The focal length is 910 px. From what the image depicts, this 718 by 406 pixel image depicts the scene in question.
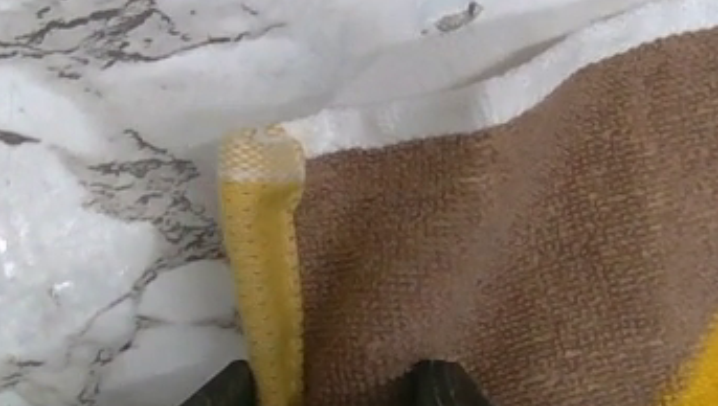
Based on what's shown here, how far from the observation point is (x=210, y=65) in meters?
0.149

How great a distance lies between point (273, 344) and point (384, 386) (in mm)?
20

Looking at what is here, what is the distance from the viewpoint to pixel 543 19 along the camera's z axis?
155mm

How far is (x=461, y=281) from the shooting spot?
0.149 m

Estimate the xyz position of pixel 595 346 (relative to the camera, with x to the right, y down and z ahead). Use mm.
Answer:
(41, 25, 153)

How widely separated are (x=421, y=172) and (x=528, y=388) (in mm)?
41

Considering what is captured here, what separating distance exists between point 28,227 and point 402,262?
61 mm

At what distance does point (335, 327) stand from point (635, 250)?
5.3 cm

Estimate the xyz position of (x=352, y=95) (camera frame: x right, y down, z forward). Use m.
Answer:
(-0.001, -0.018, 0.152)

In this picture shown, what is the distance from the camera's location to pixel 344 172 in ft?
0.473

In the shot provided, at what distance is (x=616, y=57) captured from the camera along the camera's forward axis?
154 mm

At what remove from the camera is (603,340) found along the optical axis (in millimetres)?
153

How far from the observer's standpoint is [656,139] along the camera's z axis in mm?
155

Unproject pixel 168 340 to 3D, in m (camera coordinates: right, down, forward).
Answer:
(-0.031, 0.023, 0.150)

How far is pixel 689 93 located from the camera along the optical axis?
0.511 ft

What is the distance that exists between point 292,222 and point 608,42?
61 mm

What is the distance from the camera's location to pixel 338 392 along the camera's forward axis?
0.147 metres

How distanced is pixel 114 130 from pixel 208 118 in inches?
0.60
